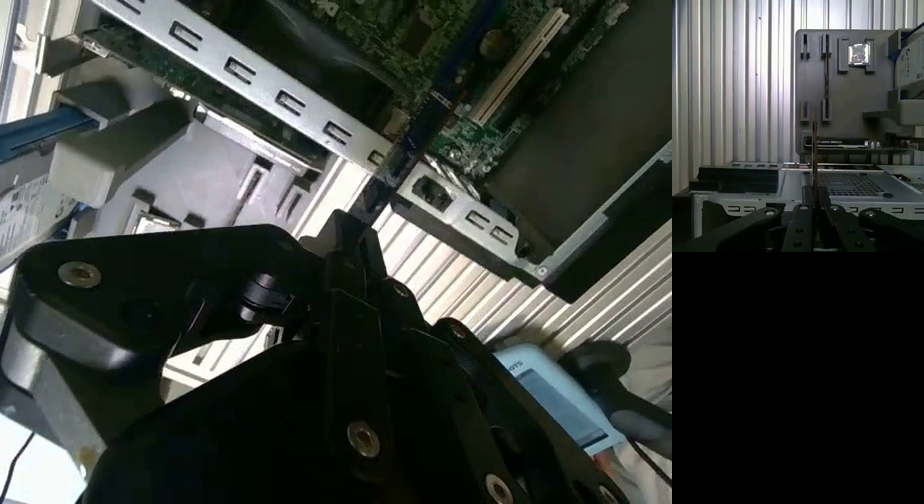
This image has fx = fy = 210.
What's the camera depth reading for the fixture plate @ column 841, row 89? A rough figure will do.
36 centimeters.

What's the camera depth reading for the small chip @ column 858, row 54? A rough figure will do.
35 centimeters.

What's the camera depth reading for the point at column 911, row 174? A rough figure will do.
35 centimeters.

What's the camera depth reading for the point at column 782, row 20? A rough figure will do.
36 centimeters.

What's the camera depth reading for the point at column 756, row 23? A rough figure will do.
36 centimeters.

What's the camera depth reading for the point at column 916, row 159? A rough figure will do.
37 centimeters.

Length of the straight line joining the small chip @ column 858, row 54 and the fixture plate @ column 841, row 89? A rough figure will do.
6 centimeters.

